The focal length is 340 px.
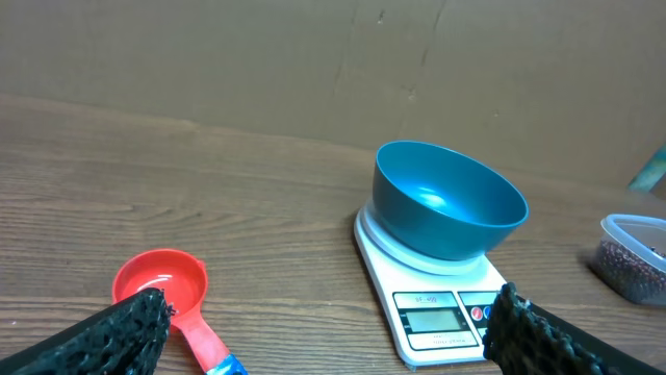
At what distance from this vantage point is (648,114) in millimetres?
752

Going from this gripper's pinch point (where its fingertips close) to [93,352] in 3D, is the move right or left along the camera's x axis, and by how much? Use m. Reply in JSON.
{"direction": "left", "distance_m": 0.047}

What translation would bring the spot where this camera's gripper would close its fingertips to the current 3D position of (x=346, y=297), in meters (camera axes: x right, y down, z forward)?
(0.012, 0.070, 0.227)

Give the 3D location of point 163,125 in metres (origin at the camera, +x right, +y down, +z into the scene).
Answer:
(-0.268, -0.099, 0.528)

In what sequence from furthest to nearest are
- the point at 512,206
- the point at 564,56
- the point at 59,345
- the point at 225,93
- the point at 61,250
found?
1. the point at 564,56
2. the point at 225,93
3. the point at 512,206
4. the point at 61,250
5. the point at 59,345

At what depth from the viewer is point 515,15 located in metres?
0.58

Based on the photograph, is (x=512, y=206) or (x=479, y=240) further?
(x=512, y=206)

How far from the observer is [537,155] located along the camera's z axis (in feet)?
2.47

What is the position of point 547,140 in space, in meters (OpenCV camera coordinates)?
(0.468, -0.106, 0.736)

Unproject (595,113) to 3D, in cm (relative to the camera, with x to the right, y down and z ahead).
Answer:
(56.4, -16.3, 72.2)

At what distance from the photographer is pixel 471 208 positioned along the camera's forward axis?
41.4 cm

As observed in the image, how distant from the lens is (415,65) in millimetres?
598

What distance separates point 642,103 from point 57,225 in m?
1.05

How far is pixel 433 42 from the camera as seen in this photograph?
22.95 inches

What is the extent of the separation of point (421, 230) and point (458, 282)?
77 millimetres

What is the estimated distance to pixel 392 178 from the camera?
414 mm

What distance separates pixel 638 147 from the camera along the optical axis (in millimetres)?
798

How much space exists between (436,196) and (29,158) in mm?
482

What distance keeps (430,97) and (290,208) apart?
37.1 cm

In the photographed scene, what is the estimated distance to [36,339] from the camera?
22.5 cm

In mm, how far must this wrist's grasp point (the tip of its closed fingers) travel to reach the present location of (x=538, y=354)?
51

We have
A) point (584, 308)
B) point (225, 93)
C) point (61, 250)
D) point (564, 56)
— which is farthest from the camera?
point (564, 56)

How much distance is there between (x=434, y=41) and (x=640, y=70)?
0.47 metres

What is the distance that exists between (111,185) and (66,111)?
0.692 ft

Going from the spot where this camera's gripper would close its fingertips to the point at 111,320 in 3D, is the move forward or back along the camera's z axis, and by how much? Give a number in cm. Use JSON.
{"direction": "back", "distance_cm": 2.3}

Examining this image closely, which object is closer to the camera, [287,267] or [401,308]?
[401,308]

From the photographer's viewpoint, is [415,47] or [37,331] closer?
[37,331]
